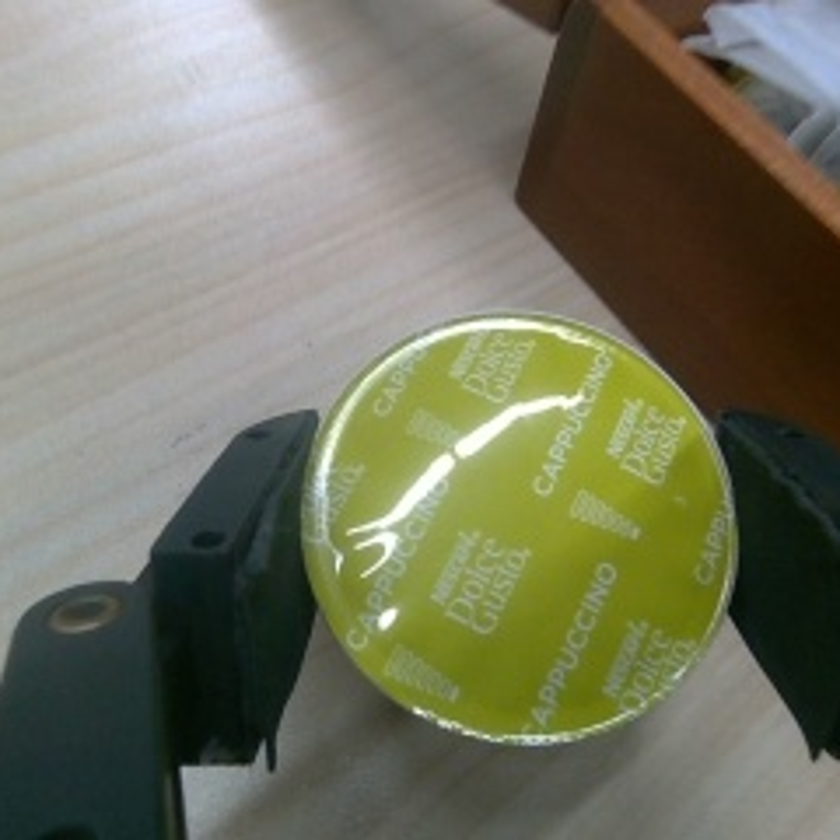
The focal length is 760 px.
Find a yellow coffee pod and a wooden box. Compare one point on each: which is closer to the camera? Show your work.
Yellow coffee pod: at (523, 533), depth ≈ 8.3 cm
Wooden box: at (782, 295), depth ≈ 11.9 cm
Comparison: 8.3 < 11.9
Answer: yellow coffee pod
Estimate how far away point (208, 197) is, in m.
0.16
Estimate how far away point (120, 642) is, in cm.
6.2
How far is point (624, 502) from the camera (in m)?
0.08
